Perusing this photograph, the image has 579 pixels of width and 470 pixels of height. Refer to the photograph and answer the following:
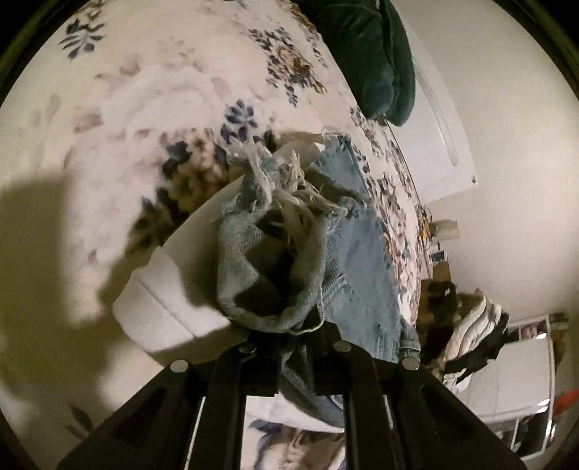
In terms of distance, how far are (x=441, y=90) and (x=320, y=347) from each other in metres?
1.647

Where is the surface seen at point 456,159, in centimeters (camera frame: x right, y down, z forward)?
(114.7, -60.0, 115.0)

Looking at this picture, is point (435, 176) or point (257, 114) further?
point (435, 176)

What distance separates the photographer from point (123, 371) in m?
0.067

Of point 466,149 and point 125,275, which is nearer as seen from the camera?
point 125,275

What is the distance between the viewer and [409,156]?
128.2cm

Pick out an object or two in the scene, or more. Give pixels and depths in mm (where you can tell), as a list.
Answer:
- floral bedspread [145,109]: 92 mm
- dark green cushion [373,51]

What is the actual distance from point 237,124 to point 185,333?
0.149 metres

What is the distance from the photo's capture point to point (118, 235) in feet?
0.261

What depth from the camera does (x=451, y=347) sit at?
1.292m

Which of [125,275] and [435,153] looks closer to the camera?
[125,275]

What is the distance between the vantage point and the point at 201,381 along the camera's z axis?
6.0 cm

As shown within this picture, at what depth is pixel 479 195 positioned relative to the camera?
1.225 m

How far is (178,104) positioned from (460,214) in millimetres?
1946

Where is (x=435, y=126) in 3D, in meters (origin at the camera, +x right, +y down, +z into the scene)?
(0.953, -0.784, 1.086)

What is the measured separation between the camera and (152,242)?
0.096 meters

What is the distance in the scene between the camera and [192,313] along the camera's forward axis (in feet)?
0.271

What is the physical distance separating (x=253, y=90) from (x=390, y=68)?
82.4 cm
